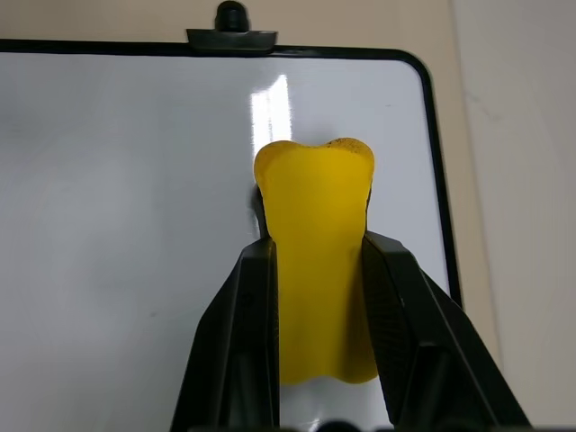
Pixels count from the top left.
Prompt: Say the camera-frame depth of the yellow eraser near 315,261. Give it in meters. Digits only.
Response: 0.093

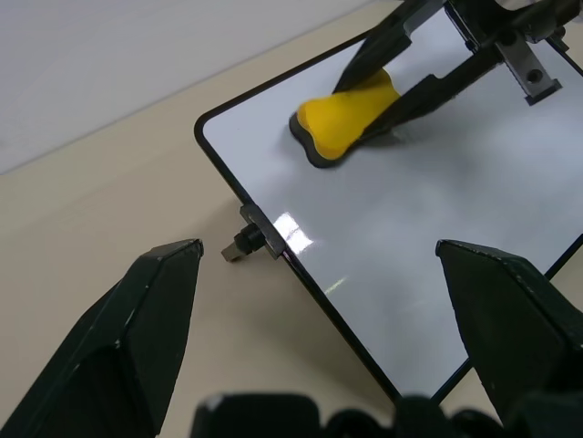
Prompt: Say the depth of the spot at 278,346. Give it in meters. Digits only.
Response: 0.224

